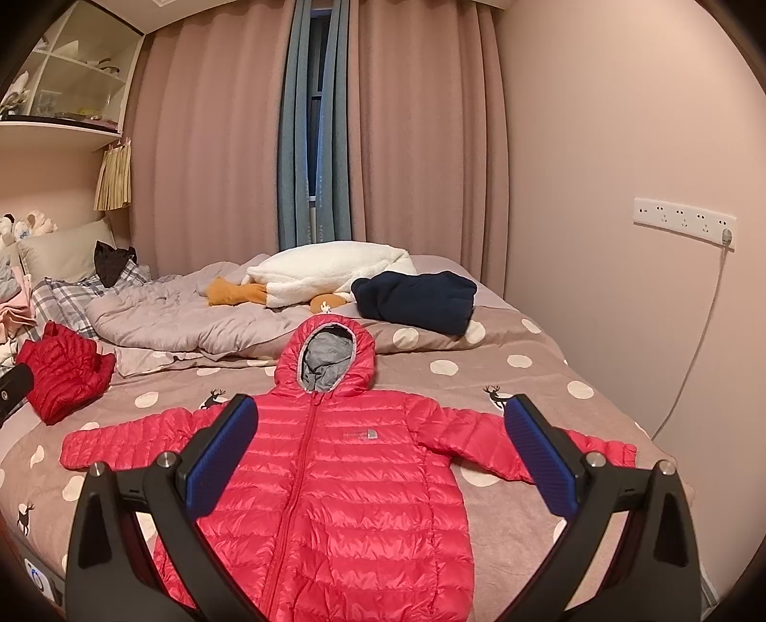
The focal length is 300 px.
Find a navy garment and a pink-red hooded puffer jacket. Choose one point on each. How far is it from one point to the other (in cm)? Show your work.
Navy garment: pixel (417, 299), depth ~ 74.0 cm
Pink-red hooded puffer jacket: pixel (354, 483), depth ~ 32.4 cm
Offset across the image ~ 27.8 cm
Depth offset = 74.0 - 32.4 = 41.6 cm
Total distance = sqrt(offset across the image**2 + depth offset**2) = sqrt(27.8**2 + 41.6**2) = 50.0 cm
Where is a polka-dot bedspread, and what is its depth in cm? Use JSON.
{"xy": [522, 378], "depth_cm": 58.4}
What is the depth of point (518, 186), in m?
1.318
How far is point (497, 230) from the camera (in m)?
1.453
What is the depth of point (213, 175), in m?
1.201
